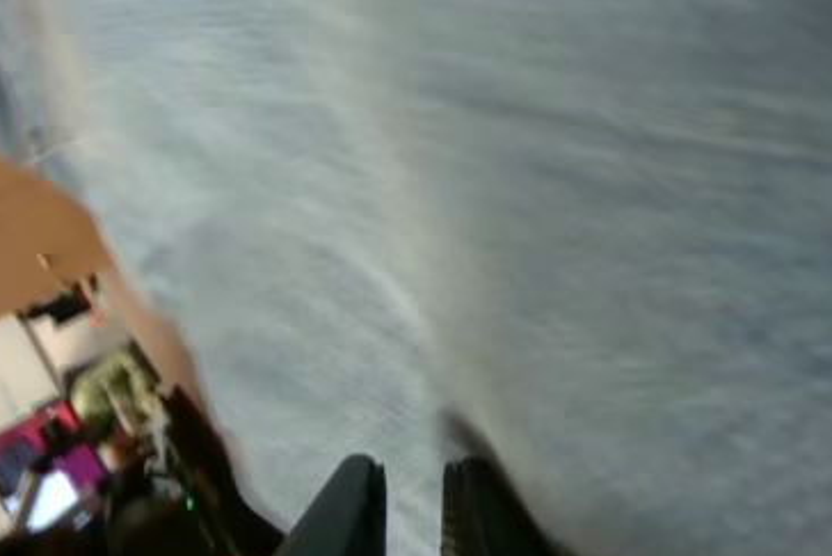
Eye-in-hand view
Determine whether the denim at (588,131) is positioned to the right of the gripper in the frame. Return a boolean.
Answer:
true
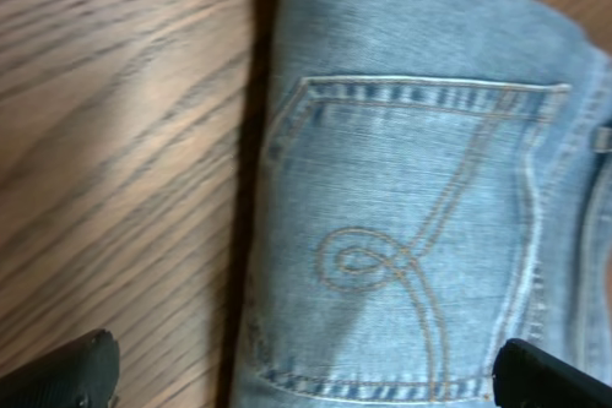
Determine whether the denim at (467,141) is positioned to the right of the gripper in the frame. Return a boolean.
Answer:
true
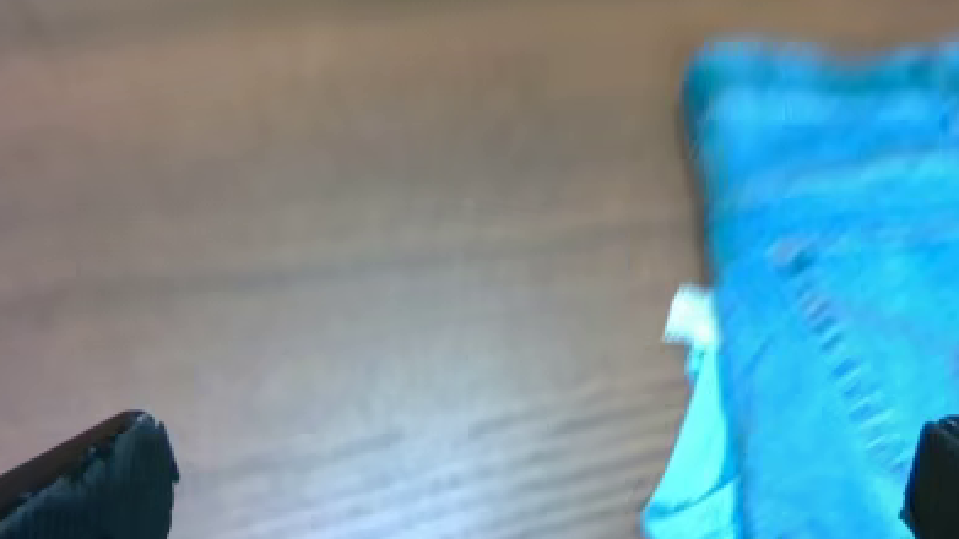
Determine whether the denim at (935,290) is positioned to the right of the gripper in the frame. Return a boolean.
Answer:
true
